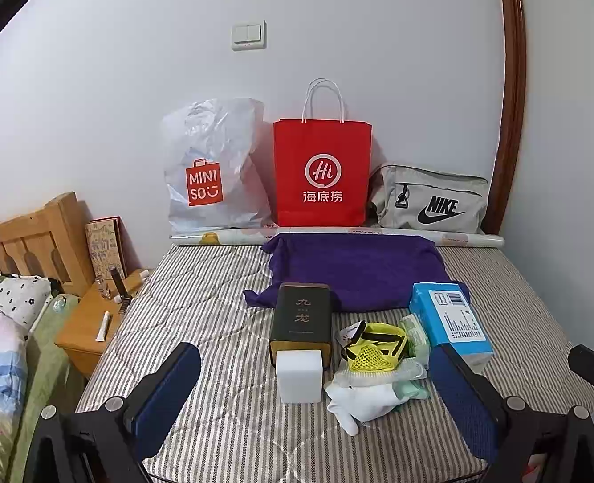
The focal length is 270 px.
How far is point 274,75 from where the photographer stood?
0.620 m

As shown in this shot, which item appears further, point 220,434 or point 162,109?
point 162,109

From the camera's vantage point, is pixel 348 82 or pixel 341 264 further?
pixel 348 82

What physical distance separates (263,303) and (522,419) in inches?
17.03

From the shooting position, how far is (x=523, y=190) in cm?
63.4

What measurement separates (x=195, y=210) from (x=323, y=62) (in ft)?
1.630

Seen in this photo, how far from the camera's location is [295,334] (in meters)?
0.328

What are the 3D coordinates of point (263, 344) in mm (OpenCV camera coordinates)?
(-52, 155, 391)

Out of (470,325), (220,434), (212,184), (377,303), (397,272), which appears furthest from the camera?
(212,184)

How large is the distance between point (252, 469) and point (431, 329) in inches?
11.63

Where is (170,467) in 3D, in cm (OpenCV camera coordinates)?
(-15.6, 25.5, 21.0)

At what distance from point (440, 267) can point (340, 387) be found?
1.184 ft

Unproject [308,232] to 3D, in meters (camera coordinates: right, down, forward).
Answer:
(0.027, -0.021, 0.620)

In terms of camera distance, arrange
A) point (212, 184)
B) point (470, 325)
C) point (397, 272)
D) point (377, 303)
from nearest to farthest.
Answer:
point (470, 325)
point (377, 303)
point (397, 272)
point (212, 184)

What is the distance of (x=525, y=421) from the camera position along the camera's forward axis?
44 mm

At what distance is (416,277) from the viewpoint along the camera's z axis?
20.27 inches

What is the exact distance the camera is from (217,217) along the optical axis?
2.030 ft

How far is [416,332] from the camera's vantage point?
1.073 ft

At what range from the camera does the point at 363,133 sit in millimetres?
594

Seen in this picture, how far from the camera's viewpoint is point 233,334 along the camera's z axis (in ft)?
1.339

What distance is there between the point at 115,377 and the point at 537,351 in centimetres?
72.0

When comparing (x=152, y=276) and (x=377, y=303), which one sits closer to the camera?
(x=377, y=303)

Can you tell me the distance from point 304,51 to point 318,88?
111 mm
